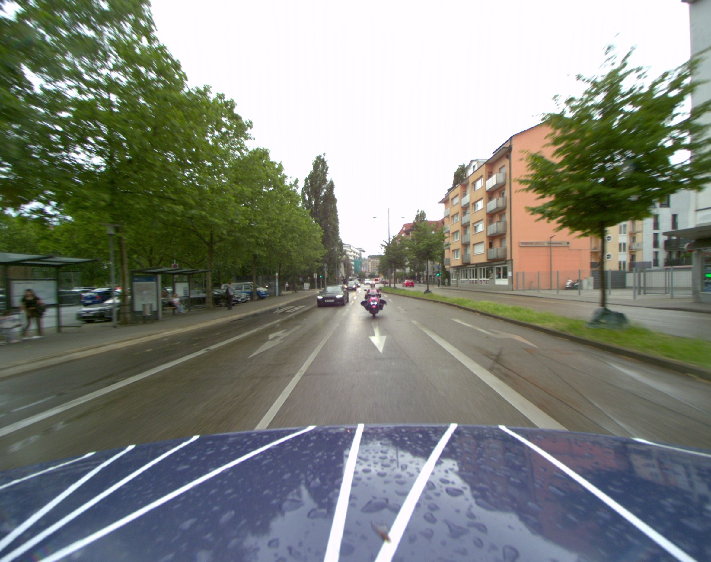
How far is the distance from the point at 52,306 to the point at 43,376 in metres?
6.66

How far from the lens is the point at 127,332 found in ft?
36.1

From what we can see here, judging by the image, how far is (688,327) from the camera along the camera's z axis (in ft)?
27.1

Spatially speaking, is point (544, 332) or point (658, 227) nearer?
point (544, 332)

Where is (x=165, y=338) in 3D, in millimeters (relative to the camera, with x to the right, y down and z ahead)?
(-6748, 2057, 9895)

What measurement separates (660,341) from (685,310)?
39.6 feet

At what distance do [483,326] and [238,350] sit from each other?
7.75 m

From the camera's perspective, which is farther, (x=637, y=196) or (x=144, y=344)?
(x=144, y=344)

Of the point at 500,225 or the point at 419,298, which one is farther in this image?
the point at 500,225

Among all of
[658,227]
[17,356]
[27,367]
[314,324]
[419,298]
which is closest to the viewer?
[27,367]

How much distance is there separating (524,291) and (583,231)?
24.3 m

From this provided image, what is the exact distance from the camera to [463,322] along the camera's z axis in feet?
33.7

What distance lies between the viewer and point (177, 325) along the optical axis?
40.3ft

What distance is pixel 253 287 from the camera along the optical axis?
2895 cm

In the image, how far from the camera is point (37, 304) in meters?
9.70

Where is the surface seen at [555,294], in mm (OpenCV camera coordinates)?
(17767, 1179, 23916)

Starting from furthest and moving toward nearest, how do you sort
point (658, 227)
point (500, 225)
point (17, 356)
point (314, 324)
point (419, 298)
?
point (658, 227)
point (500, 225)
point (419, 298)
point (314, 324)
point (17, 356)

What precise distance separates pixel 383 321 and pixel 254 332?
16.7ft

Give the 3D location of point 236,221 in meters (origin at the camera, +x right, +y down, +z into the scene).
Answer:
(-6.20, -3.09, 14.56)

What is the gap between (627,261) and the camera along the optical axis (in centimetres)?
4100

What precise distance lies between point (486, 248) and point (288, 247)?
81.6 feet

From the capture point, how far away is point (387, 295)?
2786cm

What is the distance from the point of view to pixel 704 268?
1431 cm
